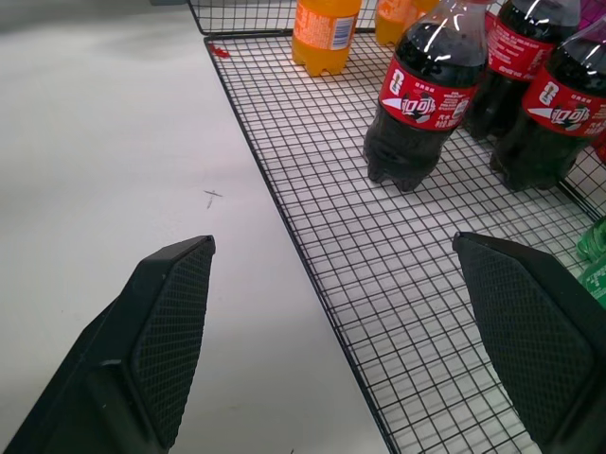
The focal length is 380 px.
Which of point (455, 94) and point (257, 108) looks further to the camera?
point (257, 108)

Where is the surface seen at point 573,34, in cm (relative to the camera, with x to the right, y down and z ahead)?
(19.2, -13.4, 25.7)

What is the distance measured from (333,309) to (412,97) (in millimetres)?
151

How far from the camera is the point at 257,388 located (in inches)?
7.98

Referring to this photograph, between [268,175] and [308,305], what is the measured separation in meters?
0.12

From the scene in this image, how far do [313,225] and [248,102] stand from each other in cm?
16.0

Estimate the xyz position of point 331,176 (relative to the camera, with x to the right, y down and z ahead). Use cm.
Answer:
(2.8, -4.2, 31.8)

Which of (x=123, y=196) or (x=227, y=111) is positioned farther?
(x=227, y=111)

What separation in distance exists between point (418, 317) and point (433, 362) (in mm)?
30

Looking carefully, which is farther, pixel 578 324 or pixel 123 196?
pixel 123 196

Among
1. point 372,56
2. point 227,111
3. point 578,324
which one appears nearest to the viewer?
point 578,324

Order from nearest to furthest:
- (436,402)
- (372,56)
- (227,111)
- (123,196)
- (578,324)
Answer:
(578,324) < (436,402) < (123,196) < (227,111) < (372,56)

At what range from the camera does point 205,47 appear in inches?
16.35

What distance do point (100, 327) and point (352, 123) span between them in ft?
1.11

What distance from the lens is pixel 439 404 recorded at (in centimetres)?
21.2

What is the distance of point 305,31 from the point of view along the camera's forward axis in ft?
1.22

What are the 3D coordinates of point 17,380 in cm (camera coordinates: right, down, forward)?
(-14.6, 8.1, 18.9)

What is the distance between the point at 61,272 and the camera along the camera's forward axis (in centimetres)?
22.7

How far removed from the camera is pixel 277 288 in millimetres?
244

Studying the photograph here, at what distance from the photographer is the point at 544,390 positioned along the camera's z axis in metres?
0.07

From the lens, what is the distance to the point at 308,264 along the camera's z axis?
25.8 centimetres

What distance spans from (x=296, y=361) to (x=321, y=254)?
7.9 cm

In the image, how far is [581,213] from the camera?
329 mm
